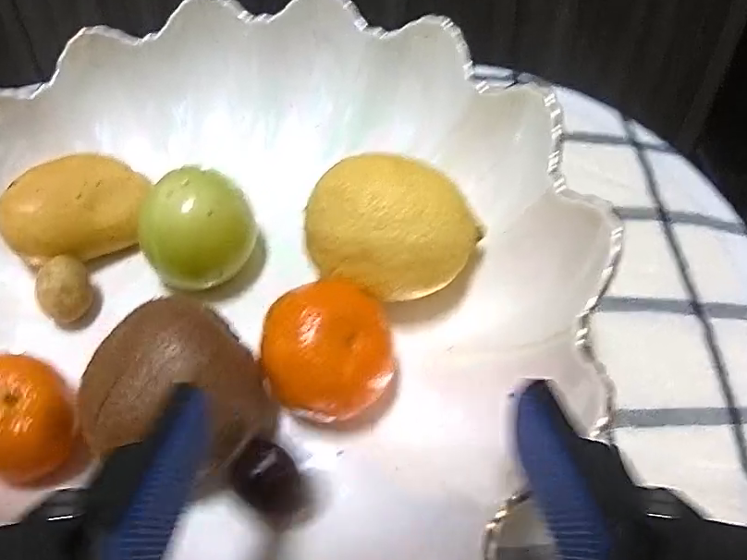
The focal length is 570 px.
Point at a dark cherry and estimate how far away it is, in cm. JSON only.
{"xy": [267, 477], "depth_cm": 17.6}
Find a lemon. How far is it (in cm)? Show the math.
Location: (393, 225)
Endpoints: (310, 192), (472, 260)
Apparent size = √((472 - 310)² + (260 - 192)²) = 176 px
Real size ≈ 6.3 cm
Distance from the camera = focal length × real size / apparent size = 570 × 6.3 / 176 = 20.4 cm
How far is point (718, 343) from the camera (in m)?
0.216
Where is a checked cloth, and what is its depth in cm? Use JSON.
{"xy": [675, 250], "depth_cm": 24.8}
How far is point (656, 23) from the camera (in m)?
0.637
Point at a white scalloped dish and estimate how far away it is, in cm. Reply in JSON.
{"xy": [259, 66], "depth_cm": 27.4}
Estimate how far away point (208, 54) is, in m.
0.272
